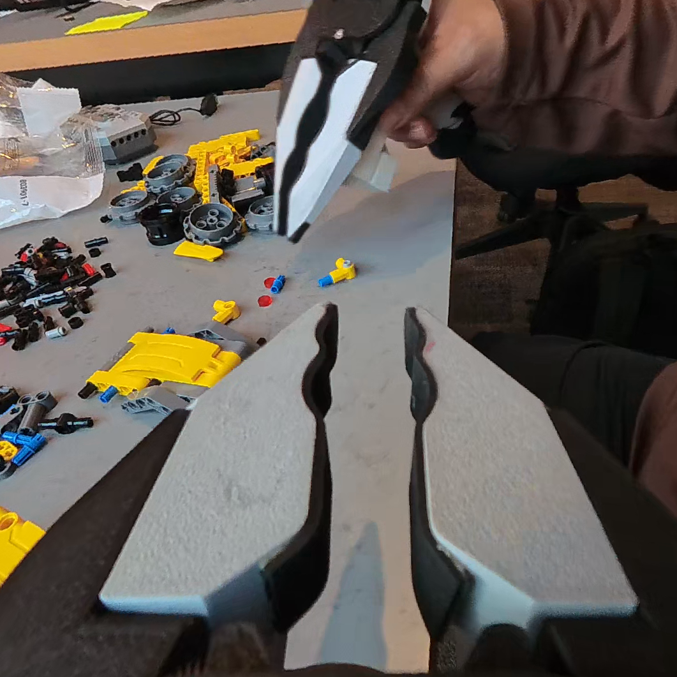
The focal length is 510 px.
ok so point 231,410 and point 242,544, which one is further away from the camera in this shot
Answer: point 231,410
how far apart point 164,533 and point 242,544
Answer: 11 millimetres
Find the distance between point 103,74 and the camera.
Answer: 713 millimetres
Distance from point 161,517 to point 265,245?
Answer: 307 millimetres
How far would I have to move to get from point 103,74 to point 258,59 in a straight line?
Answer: 214 millimetres
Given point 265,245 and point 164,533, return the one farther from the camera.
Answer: point 265,245
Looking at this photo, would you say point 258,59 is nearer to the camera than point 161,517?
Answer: no
